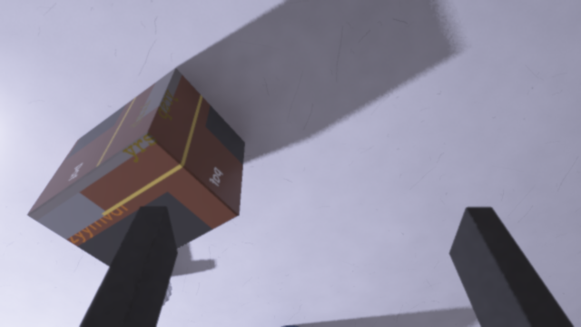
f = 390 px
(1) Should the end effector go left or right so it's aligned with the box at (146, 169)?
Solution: left
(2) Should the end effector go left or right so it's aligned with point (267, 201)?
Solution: left
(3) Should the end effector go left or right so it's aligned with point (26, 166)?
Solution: left
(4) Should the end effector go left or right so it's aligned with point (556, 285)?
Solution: right
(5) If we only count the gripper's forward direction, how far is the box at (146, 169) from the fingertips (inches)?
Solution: 1.6
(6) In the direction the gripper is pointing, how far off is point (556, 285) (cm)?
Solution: 11.9
